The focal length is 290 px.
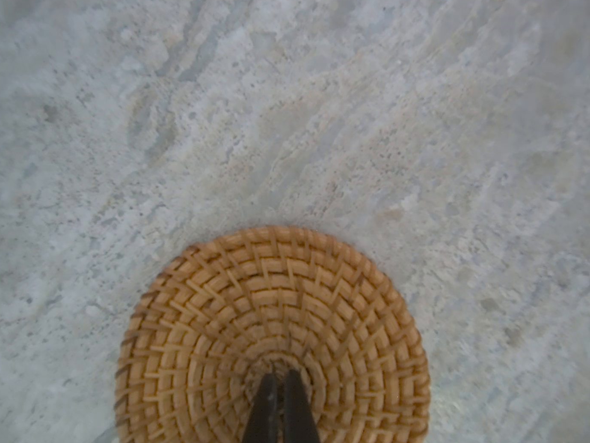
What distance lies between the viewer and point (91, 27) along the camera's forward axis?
101 mm

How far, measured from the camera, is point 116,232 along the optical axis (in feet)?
0.33

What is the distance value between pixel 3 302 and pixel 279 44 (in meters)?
0.13

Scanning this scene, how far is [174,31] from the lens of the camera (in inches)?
4.09

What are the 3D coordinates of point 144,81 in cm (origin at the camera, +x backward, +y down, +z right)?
(-10.2, -4.8, -5.5)

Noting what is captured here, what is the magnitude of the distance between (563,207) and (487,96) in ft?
0.16

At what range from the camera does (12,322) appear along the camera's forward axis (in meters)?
0.10

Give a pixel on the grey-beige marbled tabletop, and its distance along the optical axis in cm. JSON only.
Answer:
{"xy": [271, 93], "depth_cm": 10.6}

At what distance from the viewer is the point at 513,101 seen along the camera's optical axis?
0.11 m

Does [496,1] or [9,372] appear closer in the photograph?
[9,372]

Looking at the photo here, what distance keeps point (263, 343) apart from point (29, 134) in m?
0.11

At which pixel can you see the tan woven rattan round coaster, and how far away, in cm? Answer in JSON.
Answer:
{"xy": [271, 312], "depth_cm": 9.9}

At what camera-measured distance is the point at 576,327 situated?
112 millimetres

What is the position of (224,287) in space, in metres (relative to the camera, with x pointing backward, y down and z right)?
(-0.098, 0.021, -0.025)

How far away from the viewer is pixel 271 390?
3.28 inches

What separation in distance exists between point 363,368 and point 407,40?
112 mm

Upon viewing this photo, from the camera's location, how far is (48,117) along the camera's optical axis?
9.9 centimetres
